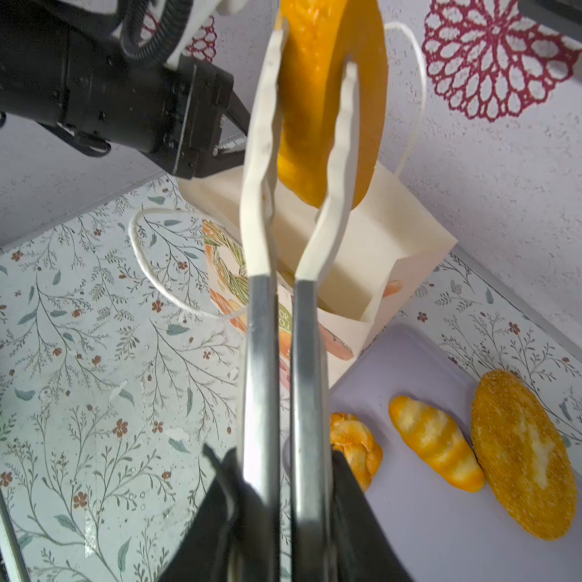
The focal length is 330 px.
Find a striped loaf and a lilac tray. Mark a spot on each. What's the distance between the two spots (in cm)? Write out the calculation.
Striped loaf: at (436, 443), depth ≈ 39.3 cm
Lilac tray: at (428, 529), depth ≈ 37.8 cm
Gap across the image ≈ 8.9 cm
Depth gap = 39.3 − 37.8 = 1.5 cm
Total distance = √(gap across the image² + depth gap²) = √(8.9² + 1.5²) = 9.0 cm
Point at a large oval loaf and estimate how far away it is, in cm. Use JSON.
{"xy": [524, 454], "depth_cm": 36.6}
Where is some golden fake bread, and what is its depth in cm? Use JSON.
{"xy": [322, 101], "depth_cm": 11.2}
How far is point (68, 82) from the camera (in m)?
0.169
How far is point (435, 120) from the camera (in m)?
0.540
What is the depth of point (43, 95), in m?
0.165
